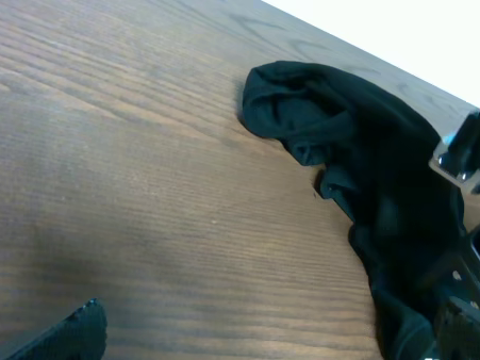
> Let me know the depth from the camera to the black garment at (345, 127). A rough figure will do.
35 cm
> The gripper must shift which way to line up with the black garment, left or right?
Right
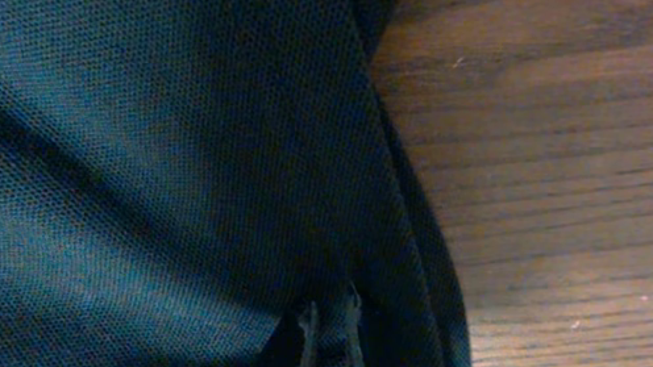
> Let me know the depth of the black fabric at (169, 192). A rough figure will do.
9 cm
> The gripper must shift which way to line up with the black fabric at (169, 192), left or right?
Left
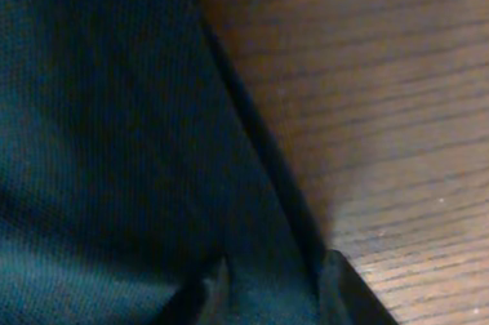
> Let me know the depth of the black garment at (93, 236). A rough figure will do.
9 cm
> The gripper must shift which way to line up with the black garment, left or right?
Left
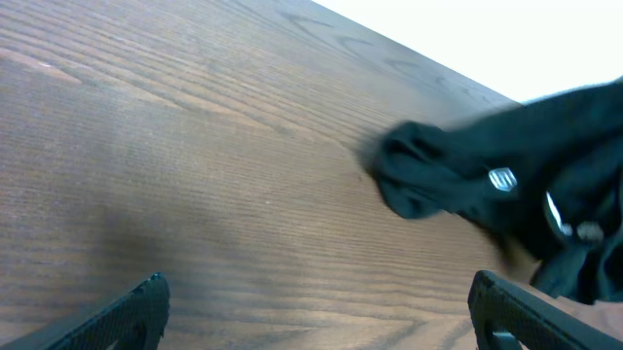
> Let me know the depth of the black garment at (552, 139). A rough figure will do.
33 cm
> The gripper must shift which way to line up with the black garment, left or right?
Right
